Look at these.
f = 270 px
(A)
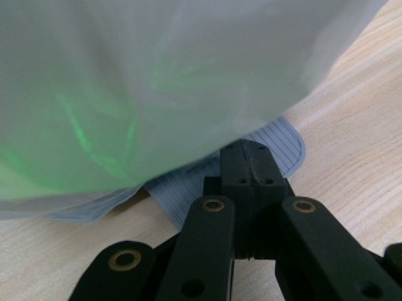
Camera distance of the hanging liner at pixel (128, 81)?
Roughly 108 millimetres

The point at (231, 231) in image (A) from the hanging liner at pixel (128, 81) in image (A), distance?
Roughly 74 millimetres

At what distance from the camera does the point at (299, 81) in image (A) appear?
Roughly 149 millimetres

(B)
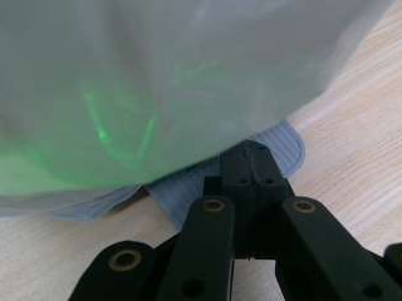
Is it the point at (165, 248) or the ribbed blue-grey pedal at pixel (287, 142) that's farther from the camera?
The ribbed blue-grey pedal at pixel (287, 142)

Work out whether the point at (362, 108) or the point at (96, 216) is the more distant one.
The point at (362, 108)

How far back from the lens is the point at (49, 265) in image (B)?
Roughly 112 millimetres

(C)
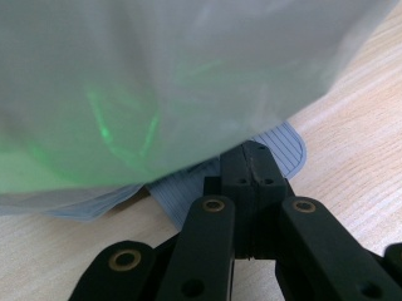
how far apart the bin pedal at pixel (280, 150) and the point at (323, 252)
Roughly 72 millimetres

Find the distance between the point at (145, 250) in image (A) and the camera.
Roughly 61 millimetres

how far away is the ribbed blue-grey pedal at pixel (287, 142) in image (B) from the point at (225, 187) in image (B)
Roughly 53 millimetres

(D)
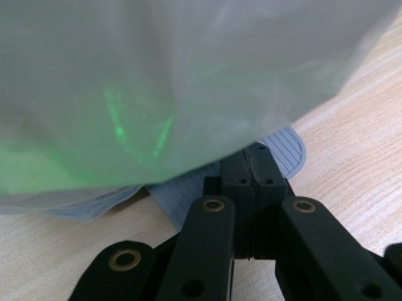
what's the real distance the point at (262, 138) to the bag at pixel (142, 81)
Roughly 58 millimetres

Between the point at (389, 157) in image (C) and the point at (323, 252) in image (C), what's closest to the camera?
The point at (323, 252) in image (C)

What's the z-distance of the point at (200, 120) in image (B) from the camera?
Roughly 103 millimetres

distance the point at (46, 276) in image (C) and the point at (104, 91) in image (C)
Roughly 79 millimetres

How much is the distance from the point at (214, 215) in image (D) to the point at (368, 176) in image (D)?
Roughly 104 millimetres

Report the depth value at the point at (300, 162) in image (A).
Roughly 124 millimetres

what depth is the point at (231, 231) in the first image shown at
Roughly 62 millimetres

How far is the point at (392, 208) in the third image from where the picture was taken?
Roughly 123 millimetres

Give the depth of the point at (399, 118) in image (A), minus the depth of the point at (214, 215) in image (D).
76 millimetres

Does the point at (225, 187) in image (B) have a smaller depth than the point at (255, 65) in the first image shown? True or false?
True

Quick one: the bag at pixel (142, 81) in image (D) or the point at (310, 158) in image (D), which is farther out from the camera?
The point at (310, 158) in image (D)

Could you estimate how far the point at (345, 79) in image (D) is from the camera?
Roughly 159 millimetres

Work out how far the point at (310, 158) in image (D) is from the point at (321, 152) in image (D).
Roughly 7 millimetres

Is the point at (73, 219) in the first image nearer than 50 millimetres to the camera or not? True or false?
False

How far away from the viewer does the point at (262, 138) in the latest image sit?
Roughly 118 millimetres

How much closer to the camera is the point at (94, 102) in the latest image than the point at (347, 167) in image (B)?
50 millimetres

